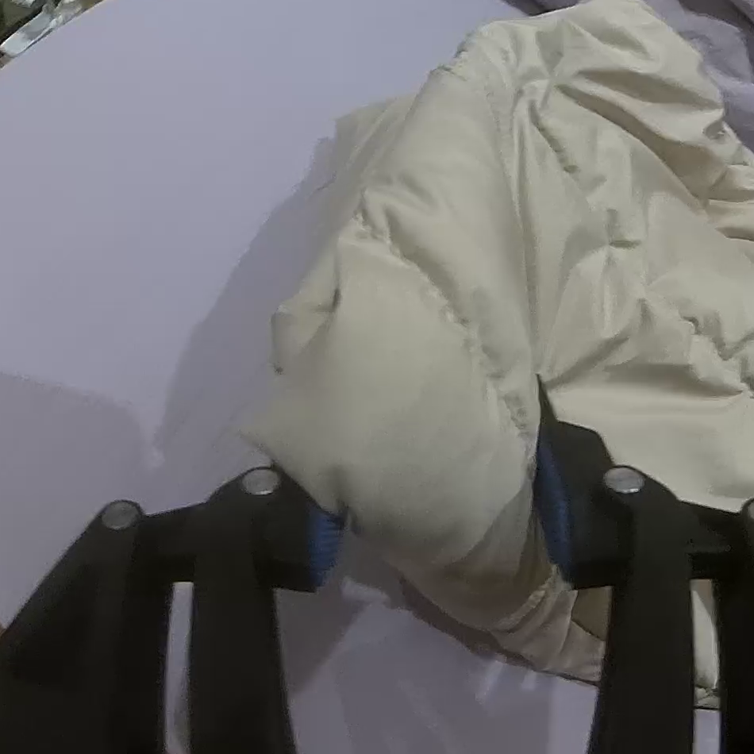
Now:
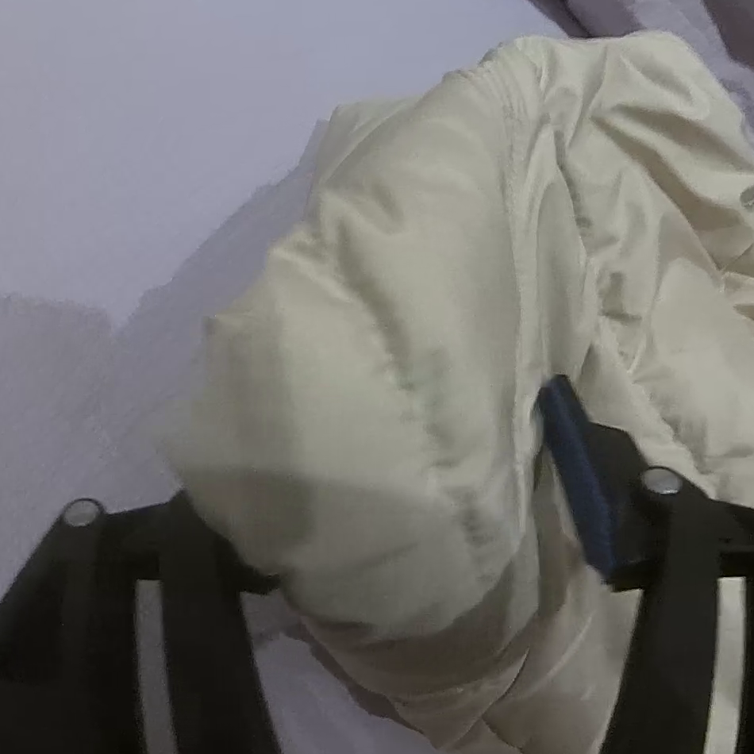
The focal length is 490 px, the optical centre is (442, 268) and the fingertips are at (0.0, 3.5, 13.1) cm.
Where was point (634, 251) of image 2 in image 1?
[620, 190]
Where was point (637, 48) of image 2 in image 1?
[589, 14]
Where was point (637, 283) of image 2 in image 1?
[629, 216]
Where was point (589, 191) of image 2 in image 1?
[571, 144]
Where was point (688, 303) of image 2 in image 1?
[675, 228]
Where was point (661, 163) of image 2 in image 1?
[627, 115]
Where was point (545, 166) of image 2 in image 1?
[526, 131]
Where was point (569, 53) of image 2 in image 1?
[529, 31]
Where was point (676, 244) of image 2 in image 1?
[654, 182]
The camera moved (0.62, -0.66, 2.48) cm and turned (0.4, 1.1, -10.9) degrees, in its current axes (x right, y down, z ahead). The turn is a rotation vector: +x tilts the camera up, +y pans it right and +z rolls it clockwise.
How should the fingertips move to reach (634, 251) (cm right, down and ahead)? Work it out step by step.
Match in image 1: (620, 190)
Lens distortion: too large to triangulate
Estimated depth ≈ 17.9 cm
Right of the camera ≈ 7.4 cm
Down from the camera ≈ -0.7 cm
Offset = (right, down, depth) - fingertips = (7.4, -0.7, 17.9) - (0.0, 3.5, 13.1) = (7.4, -4.2, 4.8) cm
Between the fingers? no
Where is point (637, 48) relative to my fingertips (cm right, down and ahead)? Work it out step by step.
Match in image 1: (589, 14)
Lens distortion: too large to triangulate
Estimated depth ≈ 18.3 cm
Right of the camera ≈ 8.4 cm
Down from the camera ≈ -9.5 cm
Offset = (right, down, depth) - fingertips = (8.4, -9.5, 18.3) - (0.0, 3.5, 13.1) = (8.4, -13.0, 5.2) cm
Between the fingers? no
